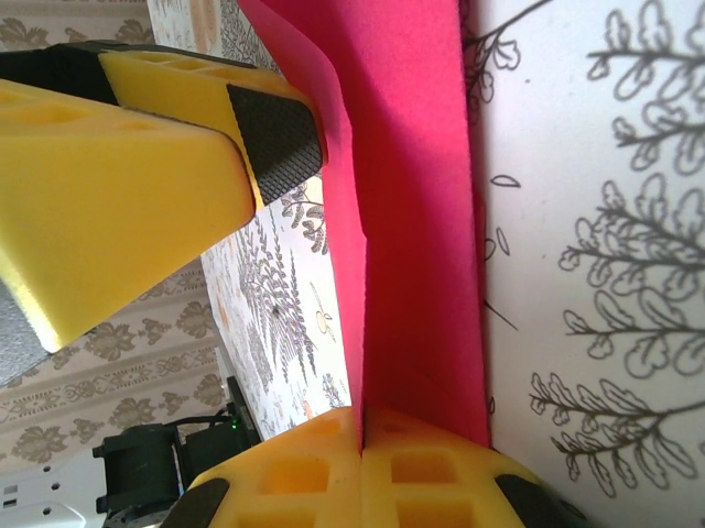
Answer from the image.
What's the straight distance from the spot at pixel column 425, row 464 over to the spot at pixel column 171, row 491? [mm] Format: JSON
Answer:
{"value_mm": 413}
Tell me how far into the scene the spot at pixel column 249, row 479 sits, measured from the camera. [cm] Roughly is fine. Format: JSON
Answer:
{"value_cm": 6}
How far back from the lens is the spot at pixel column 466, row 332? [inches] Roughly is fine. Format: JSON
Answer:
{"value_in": 3}
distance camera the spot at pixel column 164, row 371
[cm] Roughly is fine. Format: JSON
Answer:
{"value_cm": 73}
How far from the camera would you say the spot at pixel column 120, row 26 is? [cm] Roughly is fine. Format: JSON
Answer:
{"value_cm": 58}
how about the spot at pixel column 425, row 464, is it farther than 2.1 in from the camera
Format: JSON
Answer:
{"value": true}
